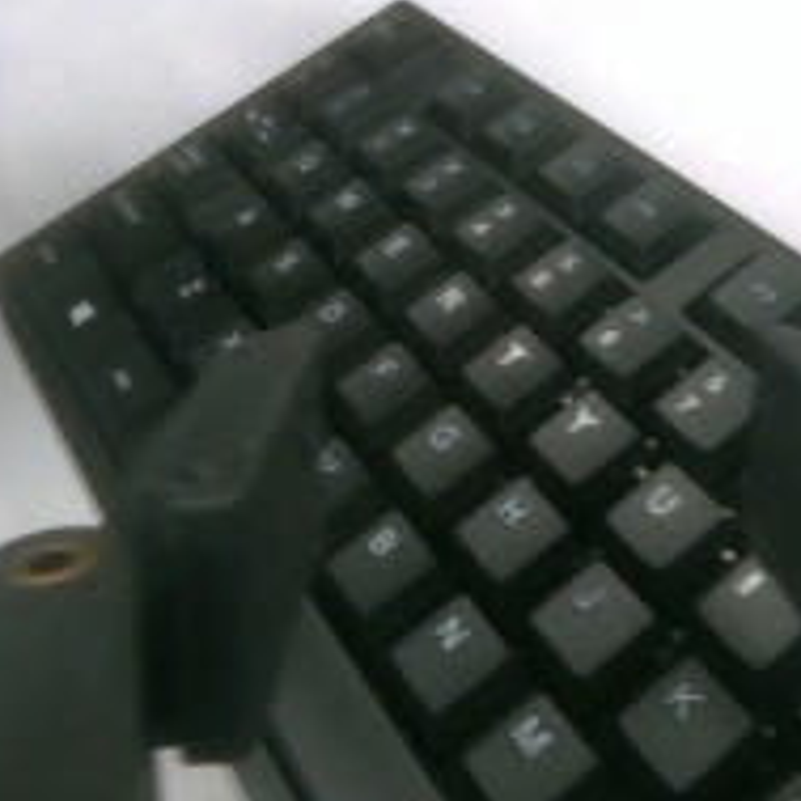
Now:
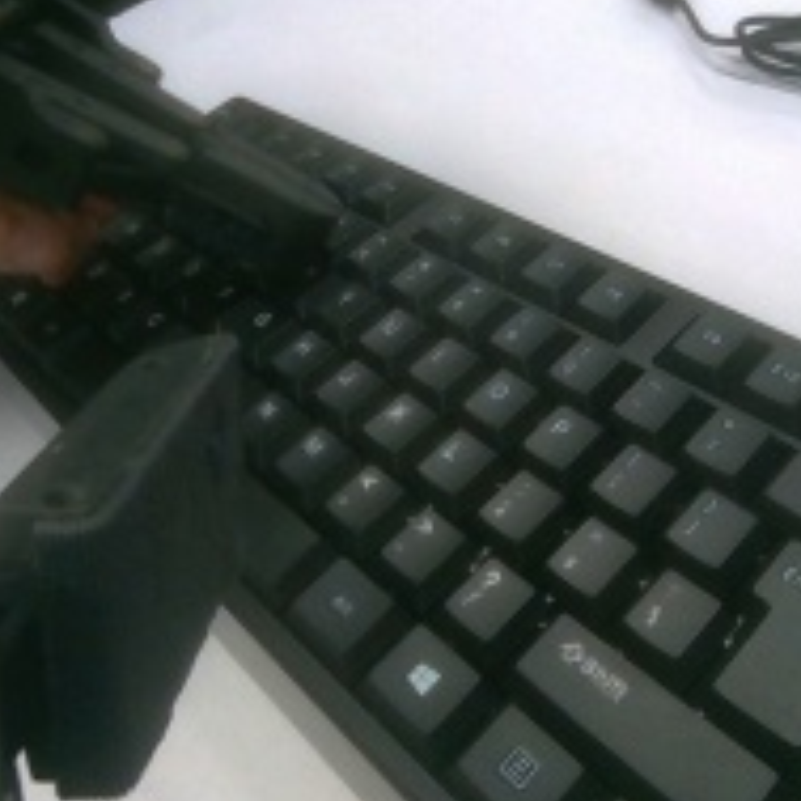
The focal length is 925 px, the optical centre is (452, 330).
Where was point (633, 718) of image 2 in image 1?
out of view
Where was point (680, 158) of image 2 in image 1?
out of view
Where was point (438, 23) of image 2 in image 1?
out of view
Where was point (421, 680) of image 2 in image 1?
out of view
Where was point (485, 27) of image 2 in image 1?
out of view
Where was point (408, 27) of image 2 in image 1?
out of view
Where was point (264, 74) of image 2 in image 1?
out of view
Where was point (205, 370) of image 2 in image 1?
on the gripper
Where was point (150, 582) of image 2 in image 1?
on the gripper
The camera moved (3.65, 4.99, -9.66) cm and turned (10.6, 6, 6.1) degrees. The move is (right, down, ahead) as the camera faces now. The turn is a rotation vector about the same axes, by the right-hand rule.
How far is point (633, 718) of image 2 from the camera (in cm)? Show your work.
Match in image 1: out of view, so can't triangulate
Depth ≈ 15.6 cm
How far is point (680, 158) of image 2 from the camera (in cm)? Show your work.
Match in image 1: out of view, so can't triangulate
Depth ≈ 30.1 cm
